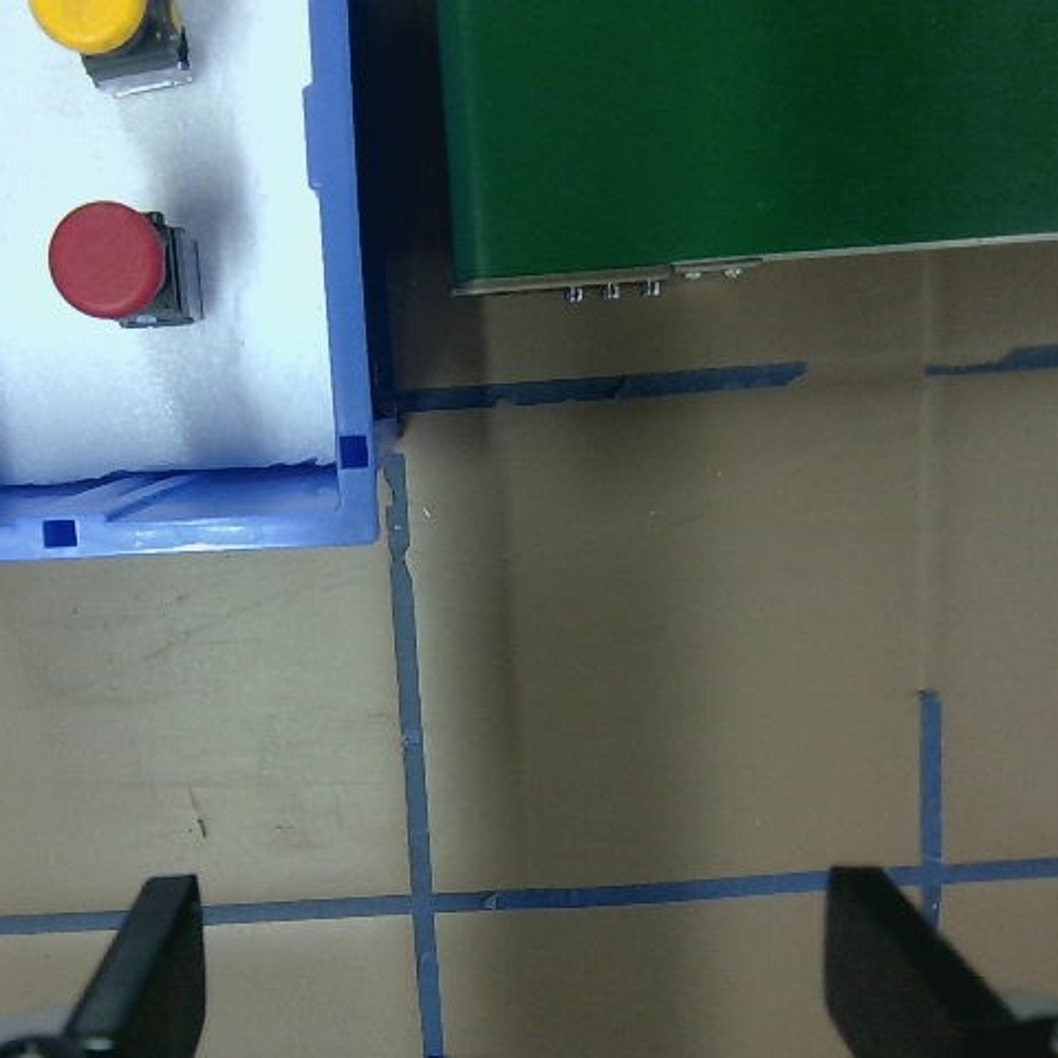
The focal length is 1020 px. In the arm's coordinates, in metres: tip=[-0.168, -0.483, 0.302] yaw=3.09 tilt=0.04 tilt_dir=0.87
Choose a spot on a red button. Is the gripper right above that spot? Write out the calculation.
Red button: pixel (104, 247)
Spot straight below the gripper: (470, 570)
Gap right in the picture: about -0.127 m
Gap up in the picture: about 0.130 m
Picture right, in the arm's axes = (cos(yaw), sin(yaw)) = (cos(3.09), sin(3.09)) = (-0.999, 0.052)
Picture up, in the arm's axes = (-sin(yaw), cos(yaw)) = (-0.052, -0.999)
Move = gap right * picture right + gap up * picture up = -0.127 * (-0.999, 0.052) + 0.130 * (-0.052, -0.999) = (0.120, -0.136) m
Target = tip + move = (-0.168, -0.483) + (0.120, -0.136) = (-0.048, -0.619) m
Length of the move = sqrt(0.120^2 + (-0.136)^2) = 0.181 m
Lined up (within 0.02 m)? 0.181 >= 0.02, so no
